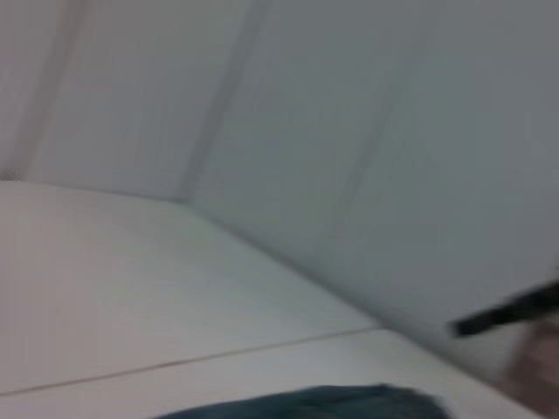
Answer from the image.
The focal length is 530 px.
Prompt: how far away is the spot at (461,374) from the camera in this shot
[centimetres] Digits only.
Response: 78.5

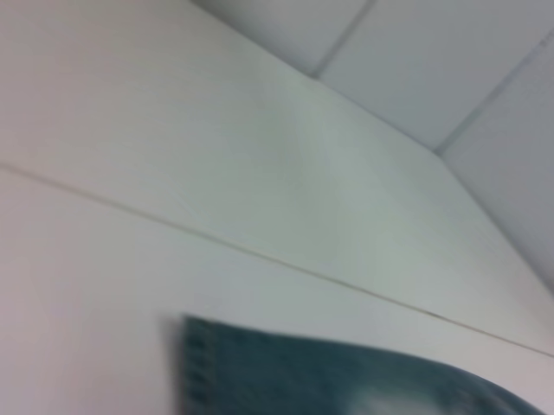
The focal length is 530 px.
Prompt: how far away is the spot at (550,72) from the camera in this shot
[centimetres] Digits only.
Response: 102.5

